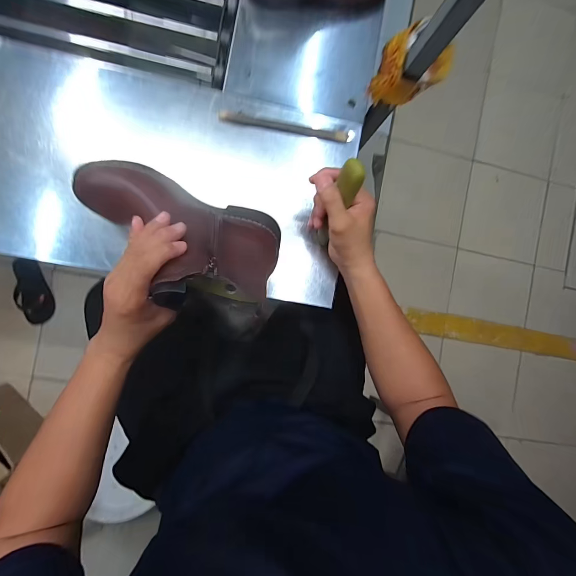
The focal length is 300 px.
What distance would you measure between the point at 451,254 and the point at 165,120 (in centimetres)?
121.3

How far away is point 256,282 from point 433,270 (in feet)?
3.83

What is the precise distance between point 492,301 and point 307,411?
4.451ft

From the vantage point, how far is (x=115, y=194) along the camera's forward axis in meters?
0.38

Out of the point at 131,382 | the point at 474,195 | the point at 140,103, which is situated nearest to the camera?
the point at 140,103

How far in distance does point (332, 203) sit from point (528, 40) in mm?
2025

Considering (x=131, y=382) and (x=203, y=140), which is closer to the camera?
(x=203, y=140)

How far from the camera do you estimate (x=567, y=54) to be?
4.540ft

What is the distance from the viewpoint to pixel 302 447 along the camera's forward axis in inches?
14.10

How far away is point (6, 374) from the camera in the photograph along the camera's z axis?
1.06 m

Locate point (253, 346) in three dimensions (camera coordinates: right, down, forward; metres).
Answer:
(-0.058, 0.099, 0.509)

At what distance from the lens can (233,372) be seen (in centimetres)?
49.3

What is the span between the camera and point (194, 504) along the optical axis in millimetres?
322

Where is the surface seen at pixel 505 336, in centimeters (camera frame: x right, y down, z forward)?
(93.4, 20.9, 130.1)

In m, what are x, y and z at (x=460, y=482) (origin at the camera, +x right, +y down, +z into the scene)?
(0.149, 0.168, 0.263)

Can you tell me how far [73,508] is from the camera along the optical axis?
332mm

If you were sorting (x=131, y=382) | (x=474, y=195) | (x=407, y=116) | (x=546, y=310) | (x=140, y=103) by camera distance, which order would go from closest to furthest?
(x=140, y=103)
(x=131, y=382)
(x=407, y=116)
(x=474, y=195)
(x=546, y=310)

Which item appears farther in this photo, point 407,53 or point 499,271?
point 499,271

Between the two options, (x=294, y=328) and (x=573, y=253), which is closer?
(x=294, y=328)

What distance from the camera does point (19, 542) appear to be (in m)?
0.29

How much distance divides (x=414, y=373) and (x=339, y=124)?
1.287 feet

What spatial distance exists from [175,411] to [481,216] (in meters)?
1.50

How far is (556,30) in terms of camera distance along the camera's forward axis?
1440 mm
